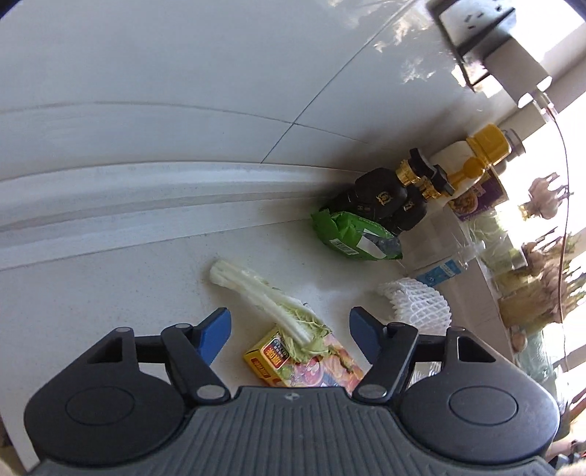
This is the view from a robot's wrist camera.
does the cabbage scrap seen at 264,297 sit further than 0.5 m away from the lens
(yes/no)
Answer:
no
does pixel 330,119 sit further than 0.1 m away from the lens
(yes/no)
Answer:
yes
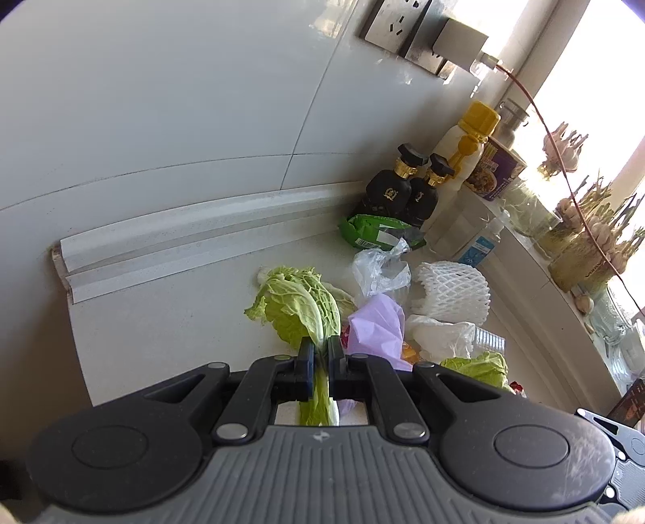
does the long cabbage leaf seen at 294,306 sit further than 0.2 m away from the lens
(yes/no)
Answer:
no
does pixel 313,32 sit further than 0.08 m away from the lens
(yes/no)
Answer:
yes
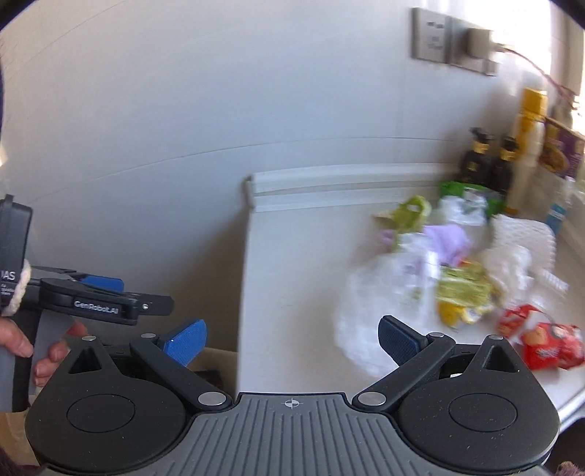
does pixel 352,318 sit further than 0.5 m away from the lens
(yes/no)
Answer:
no
does the white counter seen at 293,264 sit further than 0.7 m away from the lens
(yes/no)
Answer:
no
